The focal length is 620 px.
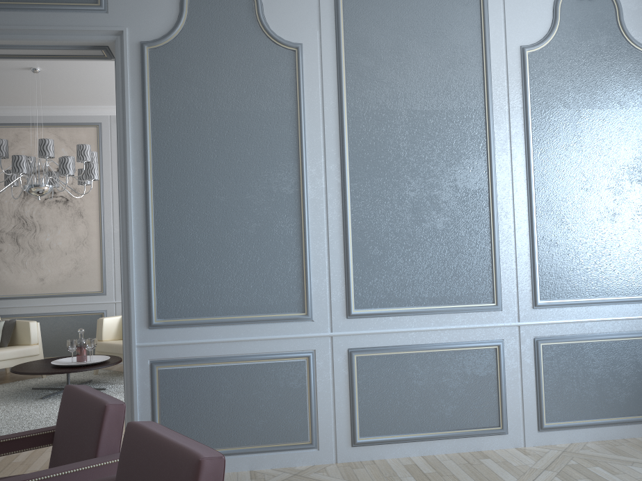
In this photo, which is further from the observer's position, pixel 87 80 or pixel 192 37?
pixel 87 80

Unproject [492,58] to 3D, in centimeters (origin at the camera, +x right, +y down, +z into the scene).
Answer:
(93, -100, 337)

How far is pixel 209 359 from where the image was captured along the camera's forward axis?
3.10 meters

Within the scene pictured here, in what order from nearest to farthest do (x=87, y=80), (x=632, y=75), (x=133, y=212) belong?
(x=133, y=212), (x=632, y=75), (x=87, y=80)

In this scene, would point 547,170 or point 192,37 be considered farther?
point 547,170

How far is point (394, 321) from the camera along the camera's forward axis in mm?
3244

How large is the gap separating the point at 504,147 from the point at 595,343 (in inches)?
46.9

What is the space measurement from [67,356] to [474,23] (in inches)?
176

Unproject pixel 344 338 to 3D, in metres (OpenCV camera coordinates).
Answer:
(0.12, 0.51, 3.20)

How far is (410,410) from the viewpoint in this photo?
10.6 ft

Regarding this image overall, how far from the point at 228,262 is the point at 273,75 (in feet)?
3.27

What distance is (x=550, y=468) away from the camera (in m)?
3.00

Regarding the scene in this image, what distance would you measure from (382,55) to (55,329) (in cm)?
483

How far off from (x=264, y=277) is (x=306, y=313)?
0.92ft

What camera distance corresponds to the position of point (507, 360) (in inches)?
131

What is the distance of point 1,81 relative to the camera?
552 cm

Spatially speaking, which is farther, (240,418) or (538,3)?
(538,3)

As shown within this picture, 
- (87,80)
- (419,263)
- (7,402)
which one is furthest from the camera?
(87,80)

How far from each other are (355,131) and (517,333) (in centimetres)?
140

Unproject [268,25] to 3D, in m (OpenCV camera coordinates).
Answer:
(-0.27, -1.12, 3.19)

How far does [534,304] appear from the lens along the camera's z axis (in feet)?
11.0

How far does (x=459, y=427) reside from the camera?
3.28 m

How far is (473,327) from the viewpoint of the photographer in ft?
10.8
